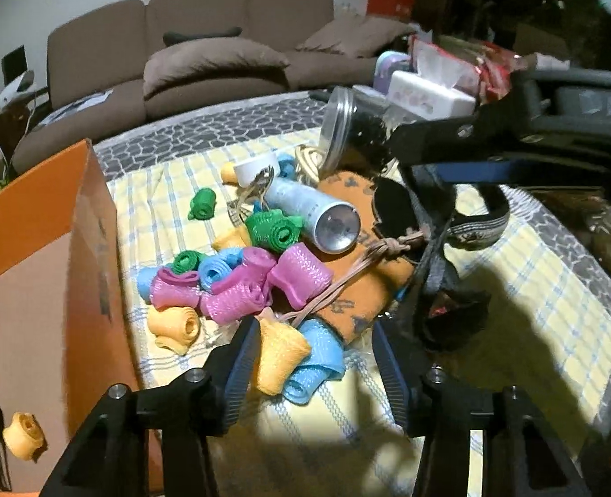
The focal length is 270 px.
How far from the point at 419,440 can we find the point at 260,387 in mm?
103

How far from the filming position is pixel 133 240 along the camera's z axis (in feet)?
0.755

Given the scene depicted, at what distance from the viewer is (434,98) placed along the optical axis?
0.419m

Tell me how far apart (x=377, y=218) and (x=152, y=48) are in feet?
4.925

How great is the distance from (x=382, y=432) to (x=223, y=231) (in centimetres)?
20.9

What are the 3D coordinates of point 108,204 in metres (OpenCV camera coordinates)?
(-0.204, -0.046, 0.229)

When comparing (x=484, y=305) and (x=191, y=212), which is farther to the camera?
(x=191, y=212)

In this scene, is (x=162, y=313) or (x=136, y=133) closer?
(x=162, y=313)

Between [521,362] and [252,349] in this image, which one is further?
[521,362]

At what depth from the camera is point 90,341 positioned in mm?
92

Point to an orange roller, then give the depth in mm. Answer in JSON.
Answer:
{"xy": [280, 353], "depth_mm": 126}

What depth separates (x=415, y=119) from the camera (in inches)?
18.40

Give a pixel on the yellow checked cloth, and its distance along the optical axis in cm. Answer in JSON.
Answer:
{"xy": [540, 286], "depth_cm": 20.8}

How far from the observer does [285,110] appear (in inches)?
19.10

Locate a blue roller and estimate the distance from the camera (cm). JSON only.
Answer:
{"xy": [315, 366], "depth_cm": 14.1}

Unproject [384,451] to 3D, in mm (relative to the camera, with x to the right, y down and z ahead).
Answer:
(46, 119, 124)

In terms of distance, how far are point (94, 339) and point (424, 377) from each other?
13.8 cm

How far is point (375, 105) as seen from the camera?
0.218 meters

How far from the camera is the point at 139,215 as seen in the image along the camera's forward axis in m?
0.254

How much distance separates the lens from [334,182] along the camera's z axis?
235 mm
